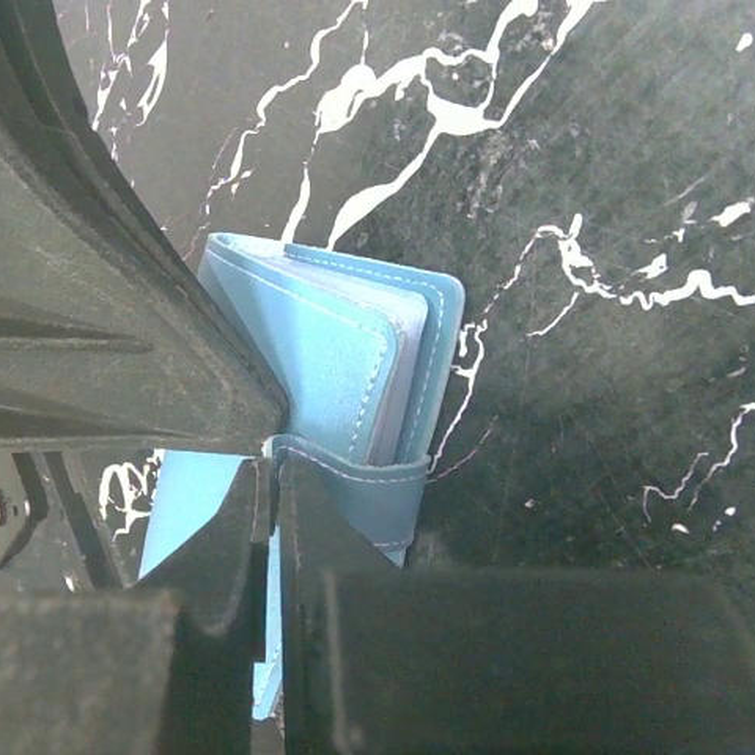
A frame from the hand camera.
* **the wallet L-R distance from jaws:** Right: 2.1cm
* **the wallet along-axis offset from the gripper tips:** 2.0cm
